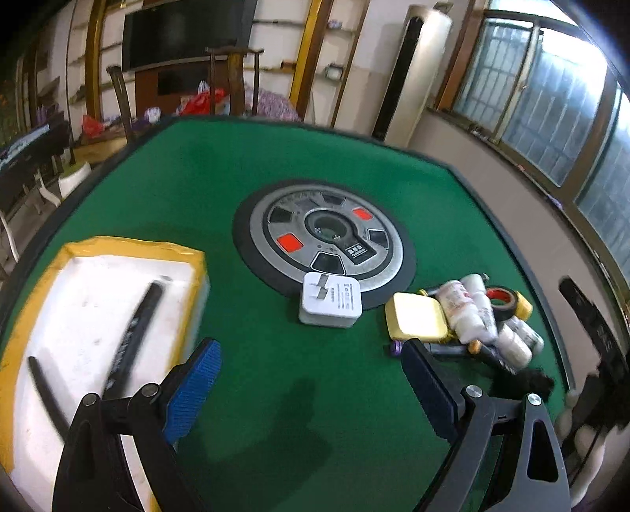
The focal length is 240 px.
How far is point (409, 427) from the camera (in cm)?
15.6
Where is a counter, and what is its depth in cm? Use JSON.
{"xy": [221, 177], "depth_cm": 32.4}
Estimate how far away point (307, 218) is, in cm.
29.4
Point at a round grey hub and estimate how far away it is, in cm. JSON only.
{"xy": [324, 236], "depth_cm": 27.9}
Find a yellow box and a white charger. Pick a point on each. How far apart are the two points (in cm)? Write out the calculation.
Yellow box: pixel (416, 317), depth ≈ 20.4 cm
White charger: pixel (332, 300), depth ≈ 19.3 cm
Offset across the image ≈ 8.2 cm
Depth offset = 20.4 - 19.3 = 1.1 cm
Straight-line distance = sqrt(offset across the image^2 + depth offset^2) = sqrt(8.2^2 + 1.1^2) = 8.3 cm
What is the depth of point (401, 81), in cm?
126.0
